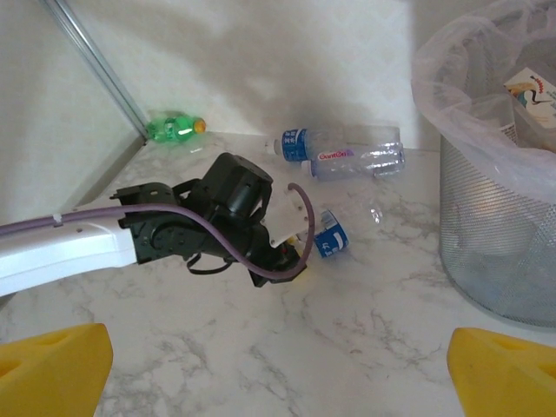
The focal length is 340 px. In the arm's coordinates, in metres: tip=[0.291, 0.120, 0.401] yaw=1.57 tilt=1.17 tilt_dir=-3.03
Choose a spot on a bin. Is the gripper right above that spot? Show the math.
Bin: pixel (495, 226)
Where the gripper would land: below the picture
Offset right in the picture ≈ 0.154 m
Offset up in the picture ≈ 0.164 m
Picture right, in the arm's axes = (cos(yaw), sin(yaw)) = (cos(1.57), sin(1.57)) = (0.001, 1.000)
Picture up, in the arm's axes = (-sin(yaw), cos(yaw)) = (-1.000, 0.001)
Move = offset right * picture right + offset up * picture up = 0.154 * (0.001, 1.000) + 0.164 * (-1.000, 0.001) = (-0.164, 0.154) m
Target = tip + move = (0.291, 0.120) + (-0.164, 0.154) = (0.127, 0.274) m
Distance to move = sqrt((-0.164)^2 + 0.154^2) = 0.225 m
Lined up (within 0.02 m)? 0.225 >= 0.02, so no
